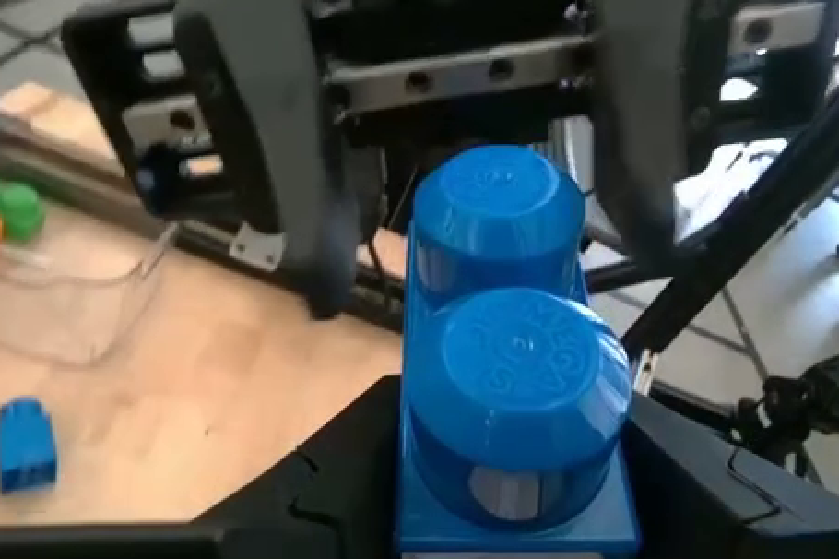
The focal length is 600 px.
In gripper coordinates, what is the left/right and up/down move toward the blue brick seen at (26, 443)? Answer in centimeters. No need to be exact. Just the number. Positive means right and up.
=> [-27, -17]
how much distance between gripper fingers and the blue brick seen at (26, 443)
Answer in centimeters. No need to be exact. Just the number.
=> 39
